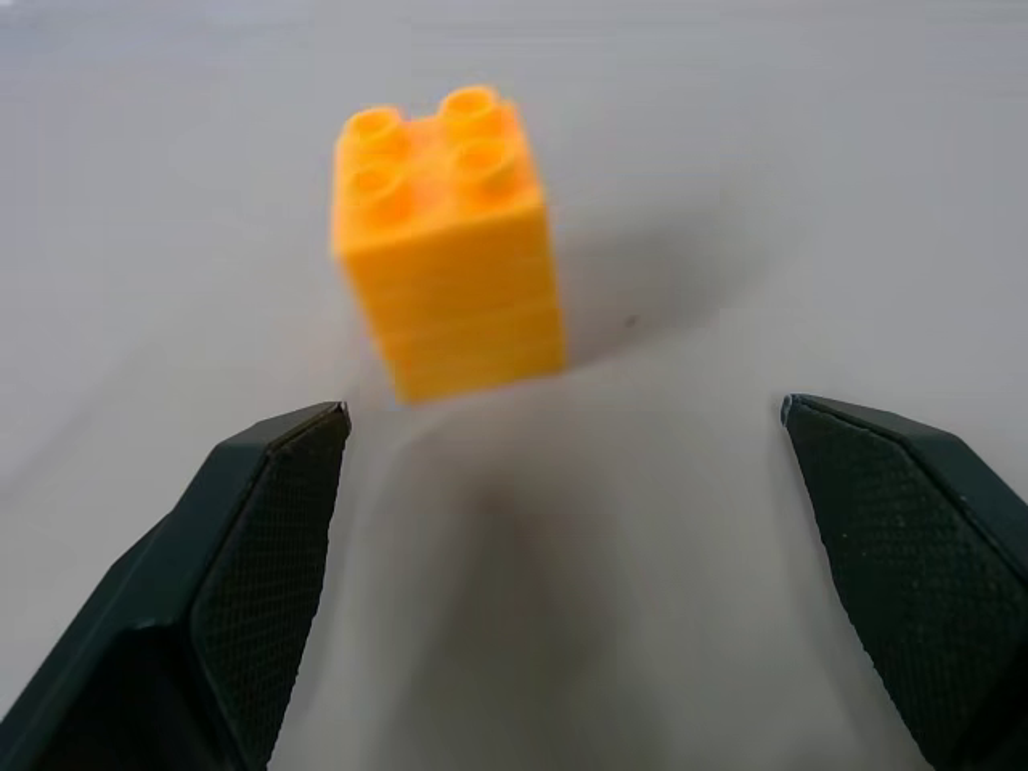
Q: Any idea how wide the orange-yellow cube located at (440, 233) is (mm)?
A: I'd say 31 mm.
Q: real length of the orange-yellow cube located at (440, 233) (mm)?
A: Approximately 49 mm.
